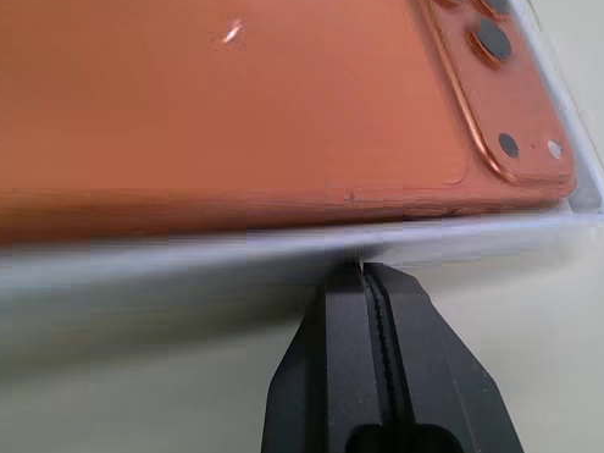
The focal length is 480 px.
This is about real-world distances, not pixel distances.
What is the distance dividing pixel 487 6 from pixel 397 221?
0.084 metres

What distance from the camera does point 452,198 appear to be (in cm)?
10.4

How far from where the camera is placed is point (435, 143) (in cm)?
10.8

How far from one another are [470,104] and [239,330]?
0.258 ft

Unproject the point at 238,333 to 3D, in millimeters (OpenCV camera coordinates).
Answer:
(-11, 19, 84)

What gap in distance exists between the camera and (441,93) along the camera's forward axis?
0.116m

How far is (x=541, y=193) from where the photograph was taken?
4.82 inches

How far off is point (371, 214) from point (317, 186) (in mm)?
13

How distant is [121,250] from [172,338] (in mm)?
19

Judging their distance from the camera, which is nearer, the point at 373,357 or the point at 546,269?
the point at 373,357

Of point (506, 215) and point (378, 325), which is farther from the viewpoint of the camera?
point (506, 215)

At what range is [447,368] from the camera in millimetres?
64

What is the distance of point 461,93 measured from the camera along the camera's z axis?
119 mm

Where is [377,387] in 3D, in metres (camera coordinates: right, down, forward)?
(0.010, 0.021, 0.062)

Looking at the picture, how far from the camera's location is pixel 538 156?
0.123m

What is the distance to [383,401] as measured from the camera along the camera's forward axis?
0.061 meters

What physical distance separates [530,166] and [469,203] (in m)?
0.025

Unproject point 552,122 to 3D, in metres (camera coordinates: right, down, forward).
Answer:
(0.070, -0.029, 0.133)

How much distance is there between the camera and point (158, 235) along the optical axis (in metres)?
0.072
